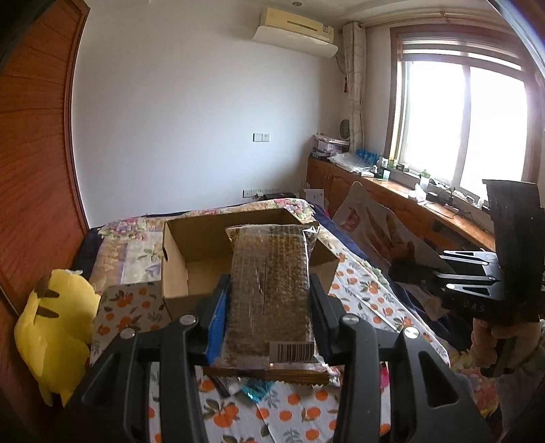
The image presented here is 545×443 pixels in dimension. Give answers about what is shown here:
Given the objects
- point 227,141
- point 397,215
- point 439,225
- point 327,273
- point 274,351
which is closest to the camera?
point 274,351

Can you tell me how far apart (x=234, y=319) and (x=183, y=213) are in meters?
1.325

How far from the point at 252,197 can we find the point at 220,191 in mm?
355

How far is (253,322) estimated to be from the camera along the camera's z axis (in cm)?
9.8

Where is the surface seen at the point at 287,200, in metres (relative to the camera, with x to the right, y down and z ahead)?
(0.124, -0.189, 1.523)

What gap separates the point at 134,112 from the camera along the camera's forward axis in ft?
4.470

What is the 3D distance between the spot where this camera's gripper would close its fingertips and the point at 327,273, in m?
0.262

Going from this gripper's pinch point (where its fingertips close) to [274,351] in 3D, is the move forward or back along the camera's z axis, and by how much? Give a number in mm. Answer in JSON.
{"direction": "back", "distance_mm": 43}

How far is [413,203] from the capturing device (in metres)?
1.195

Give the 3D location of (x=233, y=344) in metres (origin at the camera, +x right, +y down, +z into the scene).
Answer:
(-0.019, 0.060, 0.092)

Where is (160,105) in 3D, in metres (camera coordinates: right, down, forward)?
(-0.978, -1.065, 1.443)

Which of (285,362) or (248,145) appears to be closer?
(285,362)

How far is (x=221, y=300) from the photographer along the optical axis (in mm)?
95

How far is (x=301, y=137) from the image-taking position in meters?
2.148

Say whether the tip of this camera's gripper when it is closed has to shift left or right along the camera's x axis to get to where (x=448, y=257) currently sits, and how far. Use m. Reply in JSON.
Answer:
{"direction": "right", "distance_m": 0.186}

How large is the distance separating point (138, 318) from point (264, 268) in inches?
14.71

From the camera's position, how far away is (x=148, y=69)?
1206 millimetres

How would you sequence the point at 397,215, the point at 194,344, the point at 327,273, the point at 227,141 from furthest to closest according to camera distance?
1. the point at 227,141
2. the point at 397,215
3. the point at 327,273
4. the point at 194,344

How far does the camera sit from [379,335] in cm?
6.8

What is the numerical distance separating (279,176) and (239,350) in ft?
7.448

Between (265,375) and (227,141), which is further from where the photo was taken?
(227,141)

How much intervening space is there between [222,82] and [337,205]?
1623 mm

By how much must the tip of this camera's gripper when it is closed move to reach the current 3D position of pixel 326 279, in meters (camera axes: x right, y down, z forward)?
(0.105, 0.066, 0.245)

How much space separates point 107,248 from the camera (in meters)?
0.796

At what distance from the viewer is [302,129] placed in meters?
2.104

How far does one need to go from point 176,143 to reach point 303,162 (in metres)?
1.392

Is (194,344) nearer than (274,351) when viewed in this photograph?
Yes
